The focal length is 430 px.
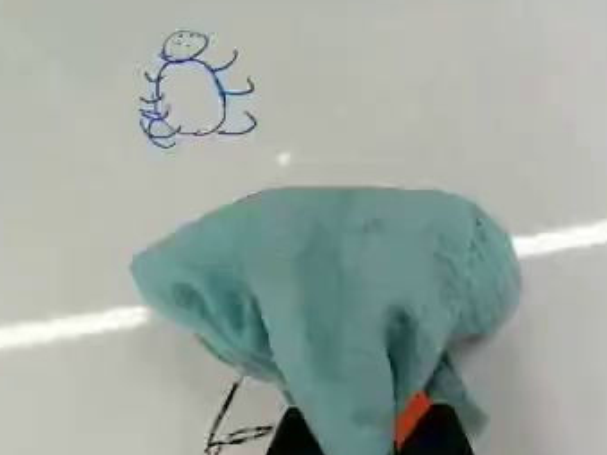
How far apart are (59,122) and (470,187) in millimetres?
263

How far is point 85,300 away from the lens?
0.251 meters

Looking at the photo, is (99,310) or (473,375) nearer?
(473,375)

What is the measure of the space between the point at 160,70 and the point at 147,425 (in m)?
0.231

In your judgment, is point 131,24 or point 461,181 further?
point 131,24

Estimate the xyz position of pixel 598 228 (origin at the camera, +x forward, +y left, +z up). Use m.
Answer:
(0.218, -0.160, 0.001)

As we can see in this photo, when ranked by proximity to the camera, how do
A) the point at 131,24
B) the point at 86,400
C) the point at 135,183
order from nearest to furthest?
the point at 86,400
the point at 135,183
the point at 131,24

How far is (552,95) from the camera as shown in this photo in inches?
10.46

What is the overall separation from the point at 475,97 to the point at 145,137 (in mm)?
206

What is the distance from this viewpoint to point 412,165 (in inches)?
10.15

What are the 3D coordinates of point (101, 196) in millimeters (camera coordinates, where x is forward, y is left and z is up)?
(284, 119, 15)

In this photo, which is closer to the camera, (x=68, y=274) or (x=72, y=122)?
(x=68, y=274)

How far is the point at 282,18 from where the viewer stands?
333mm

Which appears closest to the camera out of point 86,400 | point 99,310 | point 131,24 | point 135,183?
point 86,400

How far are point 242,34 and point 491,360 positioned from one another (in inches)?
10.60

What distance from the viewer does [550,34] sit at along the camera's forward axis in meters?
0.289

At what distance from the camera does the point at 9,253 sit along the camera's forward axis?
0.902 feet

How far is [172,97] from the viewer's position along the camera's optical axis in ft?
1.030

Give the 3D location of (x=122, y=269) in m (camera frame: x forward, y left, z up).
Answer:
(0.256, 0.100, -0.026)

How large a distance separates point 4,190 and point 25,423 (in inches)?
5.81

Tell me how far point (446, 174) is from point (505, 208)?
39 millimetres

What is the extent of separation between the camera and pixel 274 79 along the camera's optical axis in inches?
12.09

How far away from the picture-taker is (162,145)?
29.6 centimetres
